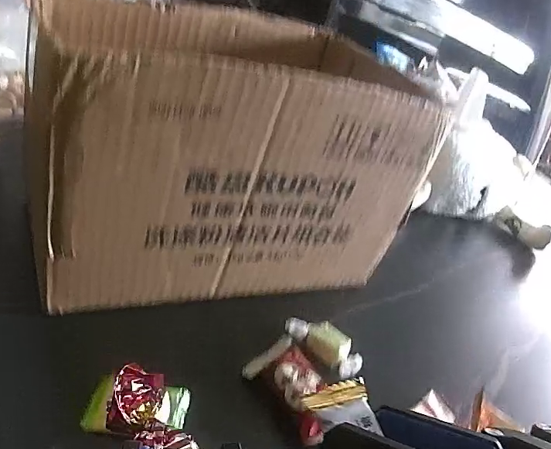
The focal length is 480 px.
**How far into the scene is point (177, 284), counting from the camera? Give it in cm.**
approximately 27 centimeters

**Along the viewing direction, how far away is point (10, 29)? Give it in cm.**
approximately 42 centimeters

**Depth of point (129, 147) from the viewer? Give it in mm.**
approximately 198 millimeters

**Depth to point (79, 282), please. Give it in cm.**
approximately 23 centimeters

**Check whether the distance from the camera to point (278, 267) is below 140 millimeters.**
no

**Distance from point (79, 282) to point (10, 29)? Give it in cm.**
approximately 36 centimeters

